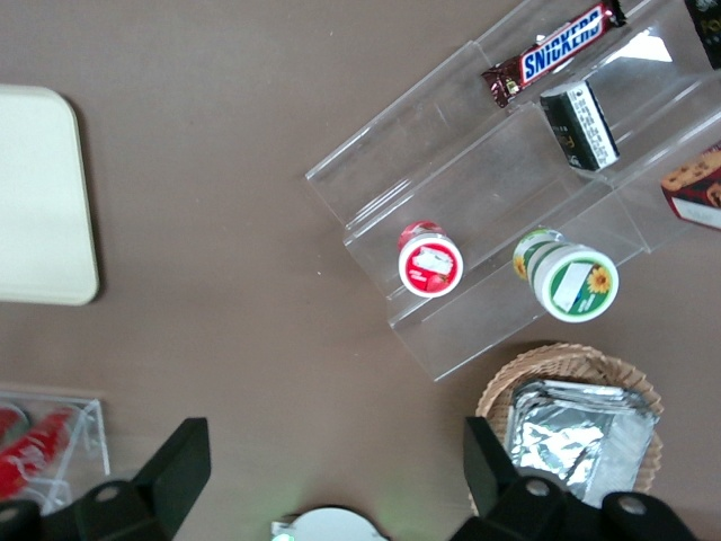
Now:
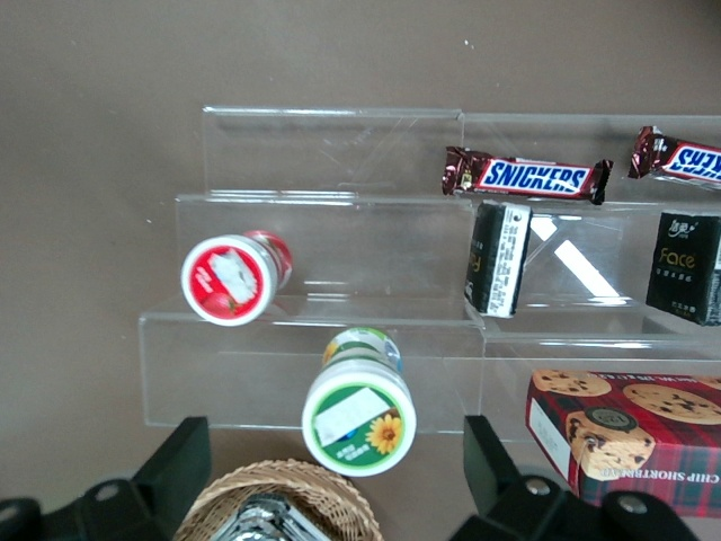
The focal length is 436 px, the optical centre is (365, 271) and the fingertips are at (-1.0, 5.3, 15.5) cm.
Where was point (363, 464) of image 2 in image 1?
[598, 306]
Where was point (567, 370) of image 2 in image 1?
[683, 162]
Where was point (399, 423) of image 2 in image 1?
[603, 269]
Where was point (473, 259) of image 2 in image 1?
[564, 140]
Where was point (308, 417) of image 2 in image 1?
[548, 302]
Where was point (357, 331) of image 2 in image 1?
[527, 240]
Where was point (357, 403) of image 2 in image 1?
[571, 275]
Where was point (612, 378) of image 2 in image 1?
out of view
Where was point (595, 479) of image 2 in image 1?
out of view
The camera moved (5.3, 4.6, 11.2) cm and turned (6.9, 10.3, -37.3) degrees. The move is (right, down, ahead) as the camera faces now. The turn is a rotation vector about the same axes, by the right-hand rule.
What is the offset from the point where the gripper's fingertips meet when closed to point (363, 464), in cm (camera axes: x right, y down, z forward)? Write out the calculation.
Same point in image 1: (598, 306)
Lens distortion: small
Without the rotation = (598, 306) rotated by (-6.9, -10.3, 37.3) degrees = (435, 459)
Shift in x = 435 − 363 = 72 px
Pixels from centre = 435 − 365 = 70 px
Depth = (focal length × move right − pixels from centre × move ahead) / shift = (436 × 5.3 − 70 × 11.2) / 72 = (2310.8 − 784) / 72 = 1526.8 / 72 = 21.2 cm
Right of the camera = (x − centre x) × depth / focal length = (363 − 365) × 21.2 / 436 = -0.1 cm
Down from the camera = (y − centre y) × depth / focal length = (464 − 271) × 21.2 / 436 = 9.4 cm
From the fingertips = (right, down, depth) − fingertips = (-0.1, 9.4, 21.2) − (-1.0, 5.3, 15.5) = (0.9, 4.1, 5.7) cm
If I closed now, would that point be between the fingertips? no
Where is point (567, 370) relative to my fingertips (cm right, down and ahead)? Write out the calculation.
Same point in image 1: (683, 162)
Lens distortion: small, but the point shifts too little to triangulate reliably
Estimated depth ≈ 29.1 cm
Right of the camera = (x − centre x) × depth / focal length = (567 − 365) × 29.1 / 436 = 13.5 cm
Down from the camera = (y − centre y) × depth / focal length = (370 − 271) × 29.1 / 436 = 6.6 cm
From the fingertips = (right, down, depth) − fingertips = (13.5, 6.6, 29.1) − (-1.0, 5.3, 15.5) = (14.5, 1.3, 13.6) cm
If I closed now, would that point be between the fingertips? no
